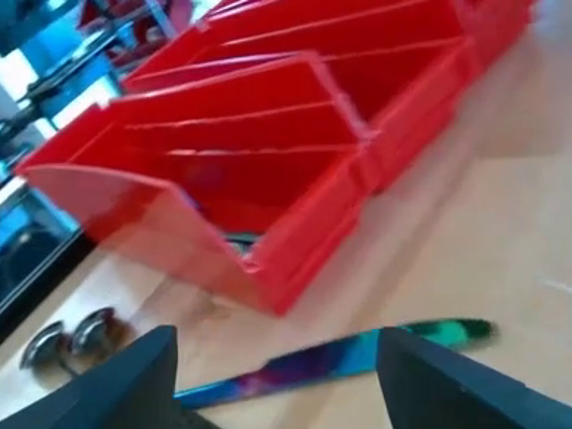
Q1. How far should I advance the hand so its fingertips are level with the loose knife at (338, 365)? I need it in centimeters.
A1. 9.5 centimeters

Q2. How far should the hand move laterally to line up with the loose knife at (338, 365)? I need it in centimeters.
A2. 4.3 centimeters right

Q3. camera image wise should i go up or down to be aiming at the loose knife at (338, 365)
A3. down

